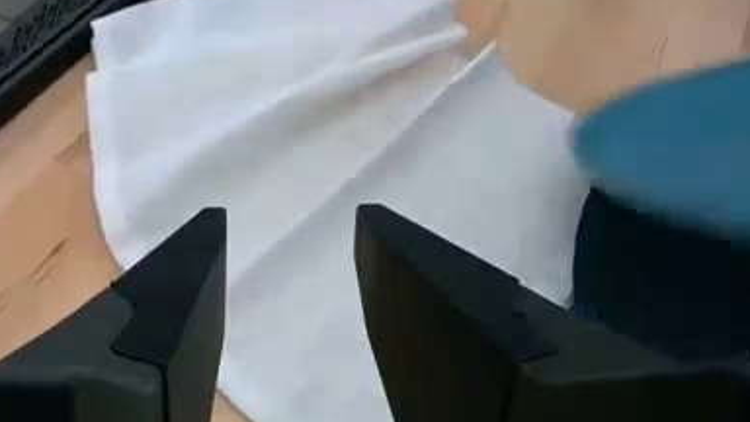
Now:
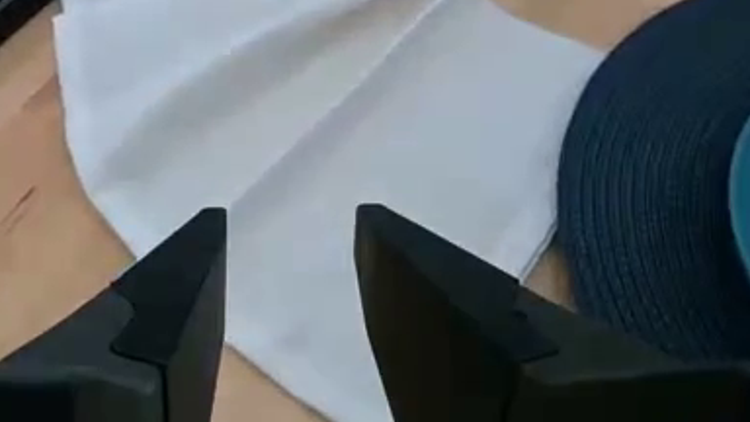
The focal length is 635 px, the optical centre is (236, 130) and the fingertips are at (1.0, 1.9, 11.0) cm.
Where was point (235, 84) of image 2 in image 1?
[258, 148]
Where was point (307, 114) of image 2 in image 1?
[327, 180]
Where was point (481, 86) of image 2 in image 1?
[499, 161]
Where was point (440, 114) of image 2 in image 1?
[459, 187]
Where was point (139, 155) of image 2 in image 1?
[163, 214]
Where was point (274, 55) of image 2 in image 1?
[297, 120]
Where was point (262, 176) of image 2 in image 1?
[280, 240]
